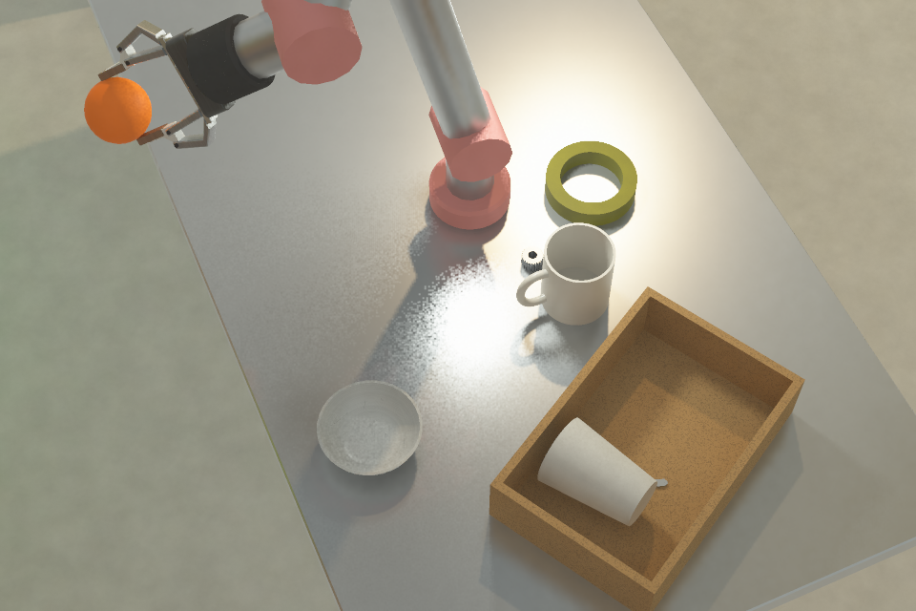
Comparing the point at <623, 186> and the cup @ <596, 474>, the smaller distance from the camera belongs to the cup @ <596, 474>.
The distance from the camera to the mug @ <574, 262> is one hundred seventy-seven centimetres.
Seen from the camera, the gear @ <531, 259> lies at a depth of one hundred seventy-seven centimetres.
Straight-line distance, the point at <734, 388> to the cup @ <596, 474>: twenty-three centimetres.
